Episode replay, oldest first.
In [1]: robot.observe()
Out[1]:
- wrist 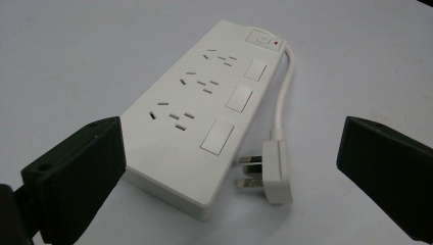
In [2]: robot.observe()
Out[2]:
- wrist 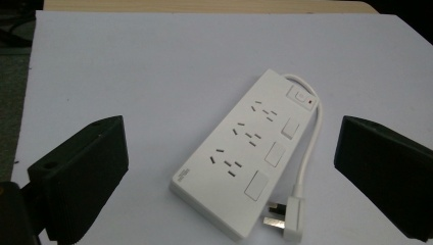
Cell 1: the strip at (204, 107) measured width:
84 millimeters
